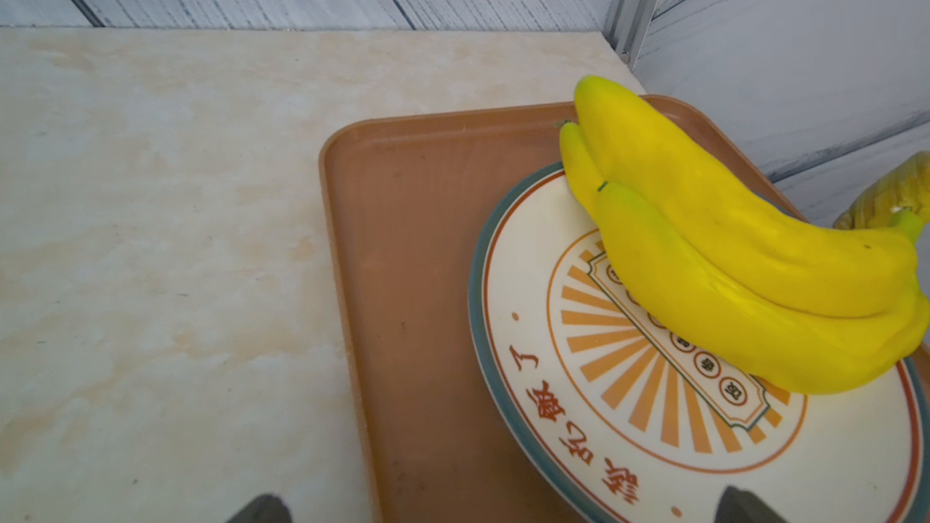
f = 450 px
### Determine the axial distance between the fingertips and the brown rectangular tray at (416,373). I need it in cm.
Roughly 7.6 centimetres.

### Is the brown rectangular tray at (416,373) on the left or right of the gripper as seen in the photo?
Confirmed: left.

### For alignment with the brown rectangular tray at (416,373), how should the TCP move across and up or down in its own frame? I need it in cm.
Move the gripper 3.8 centimetres to the left and 4.0 centimetres down.

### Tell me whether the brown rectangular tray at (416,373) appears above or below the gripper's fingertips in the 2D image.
In the 2D image, the brown rectangular tray at (416,373) is above the gripper's fingertips.

